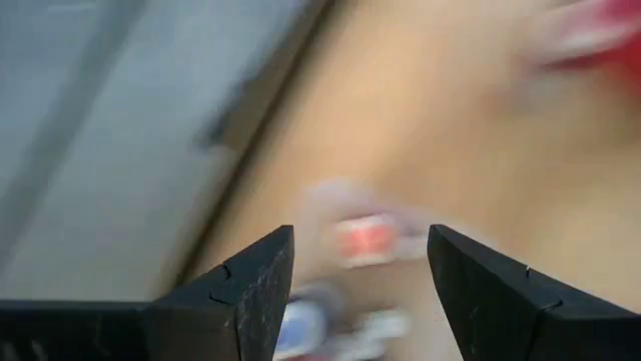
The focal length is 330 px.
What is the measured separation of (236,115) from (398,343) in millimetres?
243

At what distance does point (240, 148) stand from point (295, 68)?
0.09 meters

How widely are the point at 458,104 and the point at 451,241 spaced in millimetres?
215

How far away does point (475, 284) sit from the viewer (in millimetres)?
76

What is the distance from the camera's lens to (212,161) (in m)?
0.31

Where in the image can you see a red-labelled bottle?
(370, 239)

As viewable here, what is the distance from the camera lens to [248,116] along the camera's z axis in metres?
0.30

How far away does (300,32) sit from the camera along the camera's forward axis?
0.30 meters

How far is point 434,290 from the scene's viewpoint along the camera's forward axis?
0.26 meters

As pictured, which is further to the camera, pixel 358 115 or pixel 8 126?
pixel 8 126

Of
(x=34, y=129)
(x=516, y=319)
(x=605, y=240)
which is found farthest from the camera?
(x=34, y=129)

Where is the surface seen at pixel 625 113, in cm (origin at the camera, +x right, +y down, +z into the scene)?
(23.4, -5.4, 24.9)

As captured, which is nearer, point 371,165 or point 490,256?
point 490,256

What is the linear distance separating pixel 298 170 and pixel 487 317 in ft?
0.75

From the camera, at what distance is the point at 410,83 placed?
0.28 m

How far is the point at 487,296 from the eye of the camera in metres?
0.07

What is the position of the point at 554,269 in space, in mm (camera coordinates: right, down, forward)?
(175, 65, 243)

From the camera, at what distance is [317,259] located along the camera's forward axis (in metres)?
0.28
